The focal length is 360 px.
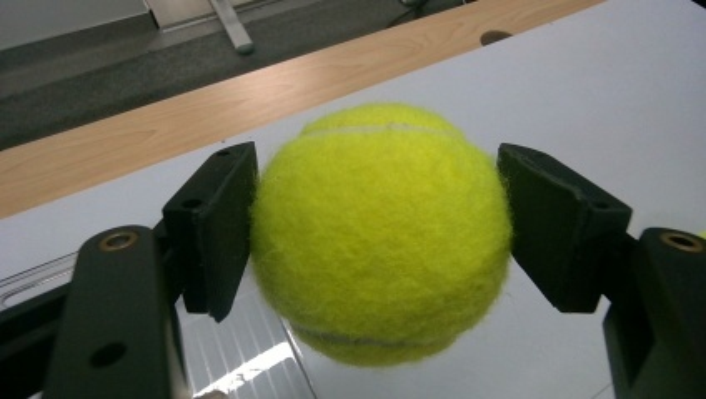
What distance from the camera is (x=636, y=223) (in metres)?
0.285

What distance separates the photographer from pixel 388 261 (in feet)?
0.270

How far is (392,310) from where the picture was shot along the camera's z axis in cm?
8.3

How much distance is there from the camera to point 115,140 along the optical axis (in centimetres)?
34.4

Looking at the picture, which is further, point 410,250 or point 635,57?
point 635,57

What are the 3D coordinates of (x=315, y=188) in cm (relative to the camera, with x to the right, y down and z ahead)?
(-0.9, -0.3, 8.7)

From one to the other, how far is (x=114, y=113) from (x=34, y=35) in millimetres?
564

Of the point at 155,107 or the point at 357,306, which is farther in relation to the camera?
the point at 155,107

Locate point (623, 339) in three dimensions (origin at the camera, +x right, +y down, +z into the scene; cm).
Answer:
(5.2, 2.7, 6.9)

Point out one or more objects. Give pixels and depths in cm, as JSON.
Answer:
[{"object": "yellow tennis ball", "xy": [378, 226], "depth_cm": 8.2}]

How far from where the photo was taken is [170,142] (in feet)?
1.128

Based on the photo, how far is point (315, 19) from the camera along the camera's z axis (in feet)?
5.244

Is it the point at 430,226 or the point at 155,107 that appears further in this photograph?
the point at 155,107

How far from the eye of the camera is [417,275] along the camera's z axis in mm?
82

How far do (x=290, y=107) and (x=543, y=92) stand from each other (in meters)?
0.259

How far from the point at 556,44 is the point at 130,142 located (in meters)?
0.466

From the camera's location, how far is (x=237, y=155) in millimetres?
100
